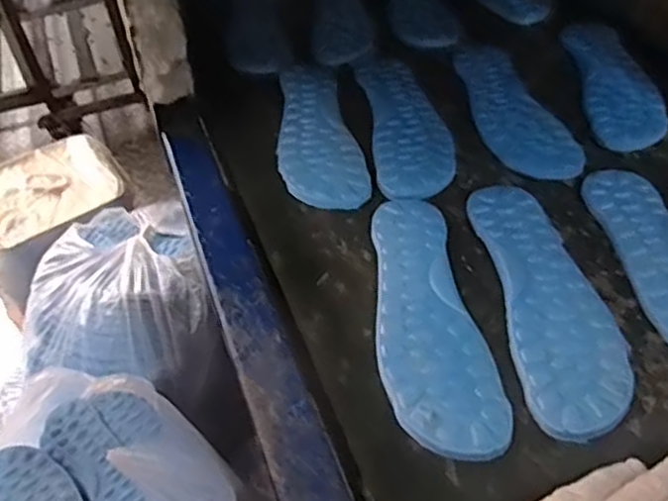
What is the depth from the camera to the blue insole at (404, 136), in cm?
68.7
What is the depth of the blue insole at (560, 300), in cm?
51.6
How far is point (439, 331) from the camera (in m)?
0.504
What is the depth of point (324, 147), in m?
0.677
